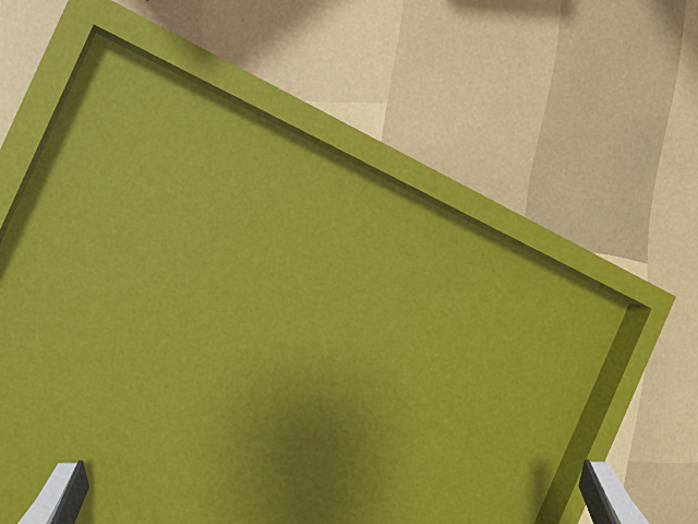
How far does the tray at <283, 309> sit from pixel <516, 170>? 6.8cm
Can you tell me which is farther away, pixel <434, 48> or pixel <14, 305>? pixel <434, 48>
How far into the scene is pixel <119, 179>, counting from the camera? 14.2cm
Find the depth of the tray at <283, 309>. 15.5cm
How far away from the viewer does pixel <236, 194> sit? 14.9cm
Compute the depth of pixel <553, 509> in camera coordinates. 17.7cm
